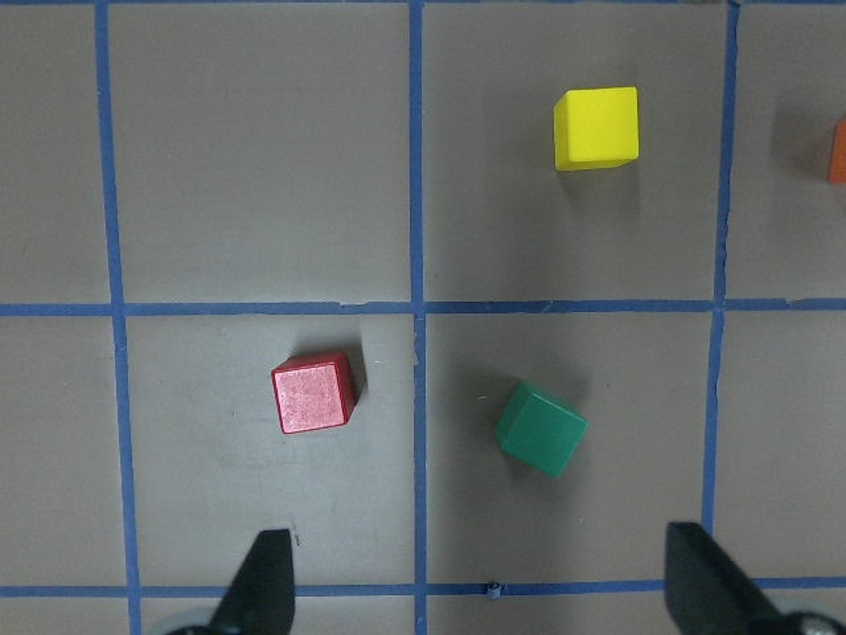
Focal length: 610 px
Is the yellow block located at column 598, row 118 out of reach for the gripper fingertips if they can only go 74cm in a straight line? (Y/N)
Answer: N
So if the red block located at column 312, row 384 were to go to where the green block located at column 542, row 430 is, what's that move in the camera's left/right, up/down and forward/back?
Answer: right by 16.9cm; down by 3.4cm; forward by 0.1cm
